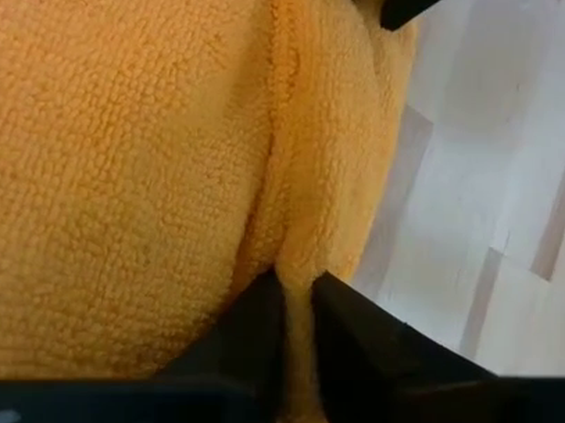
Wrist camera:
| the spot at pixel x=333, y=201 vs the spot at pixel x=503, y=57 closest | The spot at pixel x=333, y=201. |
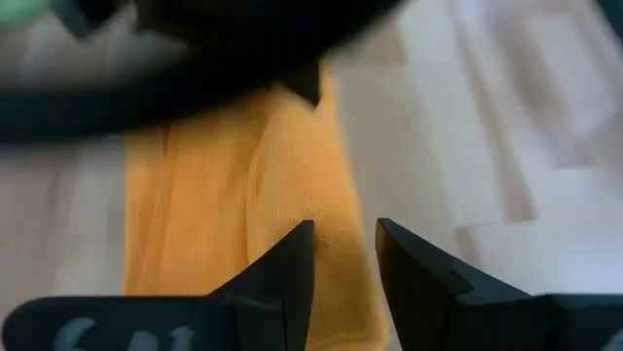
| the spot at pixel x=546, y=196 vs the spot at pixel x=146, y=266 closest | The spot at pixel x=146, y=266. |
